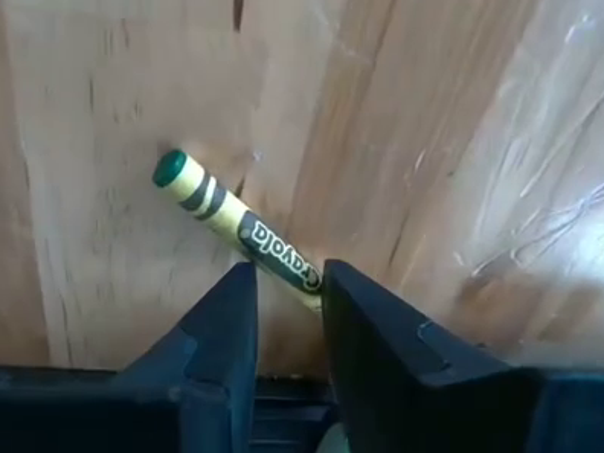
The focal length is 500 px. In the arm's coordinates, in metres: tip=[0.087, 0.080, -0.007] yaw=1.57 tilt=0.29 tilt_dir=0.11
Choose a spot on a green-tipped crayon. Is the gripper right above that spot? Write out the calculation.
Green-tipped crayon: pixel (238, 220)
Where the gripper would land: (289, 278)
Error right in the image ≈ -0.011 m
Error up in the image ≈ 0.016 m
Image right, in the arm's axes = (cos(yaw), sin(yaw)) = (cos(1.57), sin(1.57)) = (0.001, 1.000)
Image up, in the arm's axes = (-sin(yaw), cos(yaw)) = (-1.000, 0.001)
Move = error right · image right + error up · image up = -0.011 · (0.001, 1.000) + 0.016 · (-1.000, 0.001) = (-0.016, -0.011) m
New position = tip + move = (0.087, 0.080) + (-0.016, -0.011) = (0.071, 0.069) m
Distance to move = √((-0.016)² + (-0.011)²) = 0.019 m
Lined up (within 0.02 m)? 0.019 < 0.02, so yes
